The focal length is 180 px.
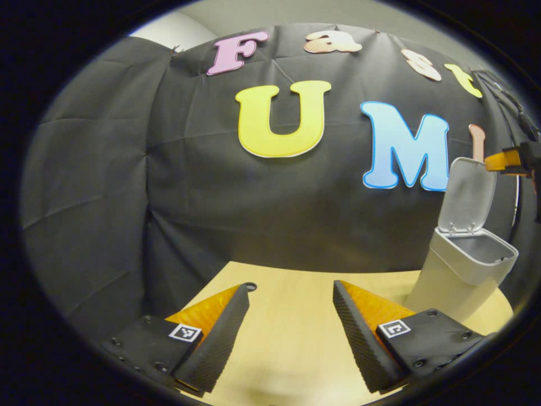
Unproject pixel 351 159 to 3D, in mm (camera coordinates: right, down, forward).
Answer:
(263, -164, 535)

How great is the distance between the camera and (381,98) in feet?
1.512

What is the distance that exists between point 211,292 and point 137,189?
0.668m

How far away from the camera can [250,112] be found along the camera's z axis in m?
0.597

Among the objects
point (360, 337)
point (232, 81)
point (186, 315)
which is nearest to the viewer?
point (360, 337)

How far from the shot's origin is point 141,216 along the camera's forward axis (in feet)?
2.490

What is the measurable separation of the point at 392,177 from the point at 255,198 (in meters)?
0.490

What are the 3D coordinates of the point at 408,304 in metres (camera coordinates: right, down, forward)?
(0.408, 0.348, 0.338)

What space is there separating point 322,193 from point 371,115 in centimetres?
36.7

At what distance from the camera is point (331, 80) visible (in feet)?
1.643

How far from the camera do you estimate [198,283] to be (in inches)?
32.01

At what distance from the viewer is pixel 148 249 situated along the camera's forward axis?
2.629 feet

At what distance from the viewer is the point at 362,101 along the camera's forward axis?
0.486 meters

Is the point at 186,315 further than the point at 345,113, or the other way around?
the point at 345,113

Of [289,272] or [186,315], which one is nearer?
[186,315]

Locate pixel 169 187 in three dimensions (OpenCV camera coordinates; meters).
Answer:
(-0.475, -0.084, 0.749)

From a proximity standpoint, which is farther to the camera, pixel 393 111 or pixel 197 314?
pixel 393 111

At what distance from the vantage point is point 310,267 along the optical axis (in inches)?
25.54

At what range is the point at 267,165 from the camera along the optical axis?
2.016 ft

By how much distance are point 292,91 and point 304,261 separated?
0.736 meters

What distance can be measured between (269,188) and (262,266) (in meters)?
0.380

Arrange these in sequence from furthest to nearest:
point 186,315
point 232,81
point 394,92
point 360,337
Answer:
point 232,81 → point 394,92 → point 186,315 → point 360,337

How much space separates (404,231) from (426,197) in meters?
0.170
